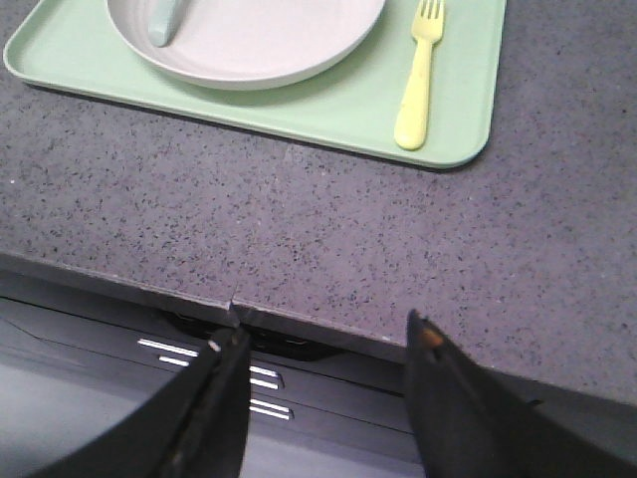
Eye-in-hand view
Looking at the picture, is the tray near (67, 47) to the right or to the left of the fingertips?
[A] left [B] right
A
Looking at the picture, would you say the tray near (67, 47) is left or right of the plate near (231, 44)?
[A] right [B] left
B
